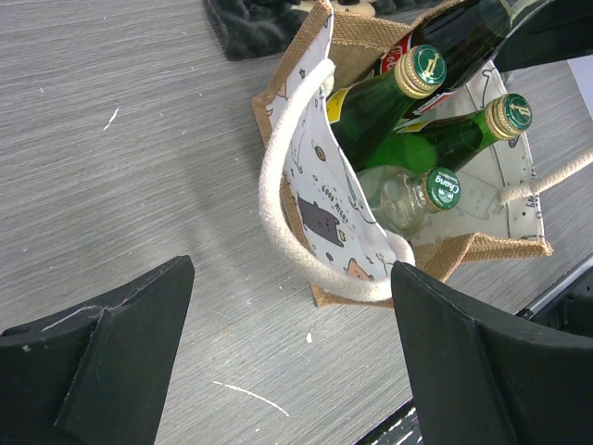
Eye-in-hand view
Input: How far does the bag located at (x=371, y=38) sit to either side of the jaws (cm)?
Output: Right 5.5cm.
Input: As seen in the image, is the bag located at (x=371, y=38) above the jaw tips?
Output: Yes.
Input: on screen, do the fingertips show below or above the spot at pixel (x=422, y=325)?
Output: Above.
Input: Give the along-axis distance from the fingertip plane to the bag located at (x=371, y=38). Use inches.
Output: ~7.4in.
